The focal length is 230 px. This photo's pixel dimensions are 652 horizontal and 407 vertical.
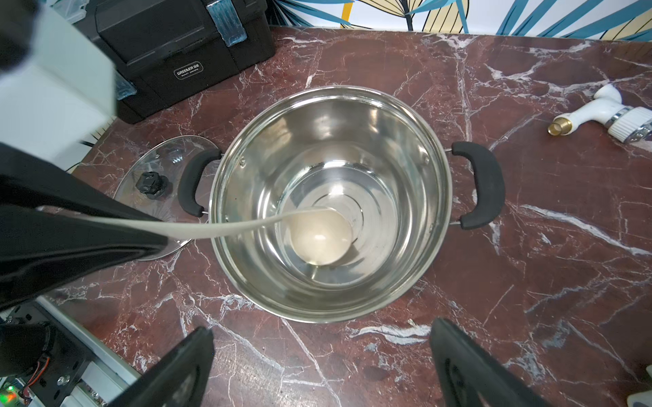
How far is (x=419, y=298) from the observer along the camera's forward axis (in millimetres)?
289

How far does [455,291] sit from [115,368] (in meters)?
0.48

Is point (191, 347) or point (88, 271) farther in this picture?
point (88, 271)

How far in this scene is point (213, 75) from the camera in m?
0.52

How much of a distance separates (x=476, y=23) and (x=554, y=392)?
0.56 meters

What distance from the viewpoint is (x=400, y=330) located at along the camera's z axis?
281 millimetres

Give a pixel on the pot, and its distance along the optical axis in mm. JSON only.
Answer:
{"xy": [405, 159], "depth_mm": 277}

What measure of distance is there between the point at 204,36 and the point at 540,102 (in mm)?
602

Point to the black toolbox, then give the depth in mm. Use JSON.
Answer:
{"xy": [189, 72], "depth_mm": 497}

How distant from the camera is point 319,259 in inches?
12.27

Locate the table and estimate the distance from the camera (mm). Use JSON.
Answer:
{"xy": [529, 246], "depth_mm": 288}

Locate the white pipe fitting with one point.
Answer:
(603, 113)

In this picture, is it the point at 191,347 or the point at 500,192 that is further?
the point at 500,192

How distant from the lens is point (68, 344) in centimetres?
34.7

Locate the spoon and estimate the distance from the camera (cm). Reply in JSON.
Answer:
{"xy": [321, 239], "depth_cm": 30.4}

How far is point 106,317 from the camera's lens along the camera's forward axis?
1.201ft

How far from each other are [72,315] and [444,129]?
679 mm

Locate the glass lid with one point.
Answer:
[166, 159]

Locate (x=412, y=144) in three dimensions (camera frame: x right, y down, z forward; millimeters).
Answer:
(106, -59, 263)

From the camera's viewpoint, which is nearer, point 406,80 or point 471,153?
point 471,153

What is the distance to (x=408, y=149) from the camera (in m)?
0.27

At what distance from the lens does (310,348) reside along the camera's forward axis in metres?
0.29

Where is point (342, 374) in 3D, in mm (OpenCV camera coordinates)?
(28, 195, 275)
